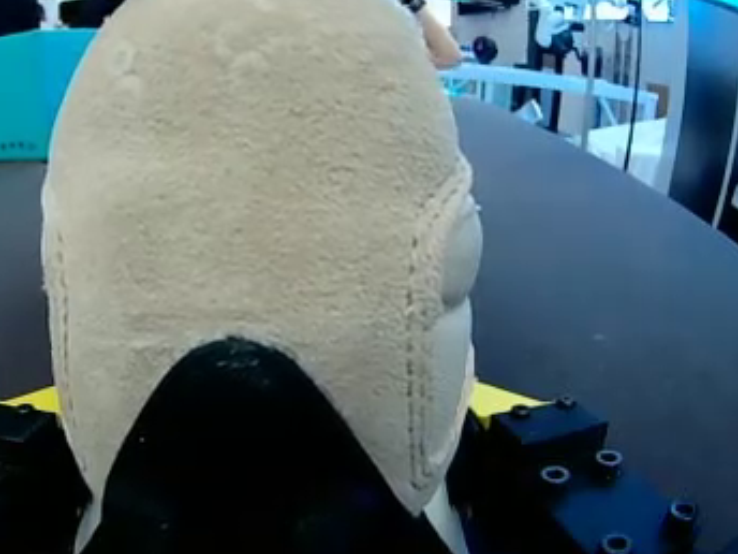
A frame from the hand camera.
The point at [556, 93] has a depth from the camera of 286.3 cm.
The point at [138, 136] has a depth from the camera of 5.1 cm.
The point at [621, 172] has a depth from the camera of 47.1 cm.
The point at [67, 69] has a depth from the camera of 37.5 cm.
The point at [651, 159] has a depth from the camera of 166.2 cm.
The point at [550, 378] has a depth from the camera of 16.9 cm.
